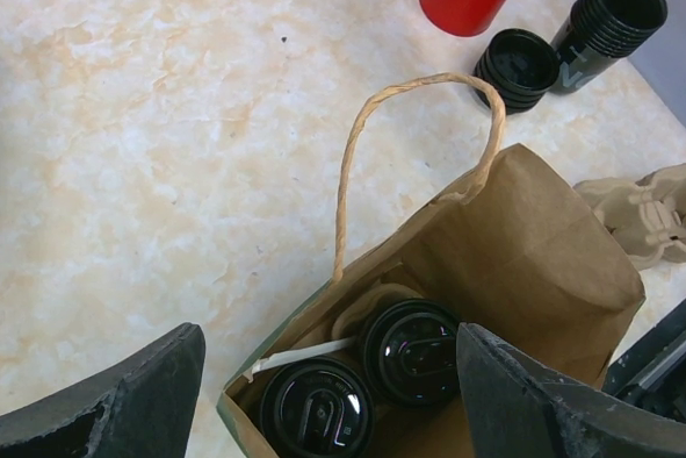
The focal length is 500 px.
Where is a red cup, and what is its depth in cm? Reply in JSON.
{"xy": [473, 19], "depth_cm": 63.3}
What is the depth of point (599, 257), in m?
0.280
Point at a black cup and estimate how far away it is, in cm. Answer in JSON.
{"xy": [615, 19], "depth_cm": 52.7}
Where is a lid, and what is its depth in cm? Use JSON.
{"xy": [411, 335], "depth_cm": 38.8}
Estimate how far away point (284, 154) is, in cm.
55.2
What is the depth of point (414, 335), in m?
0.388
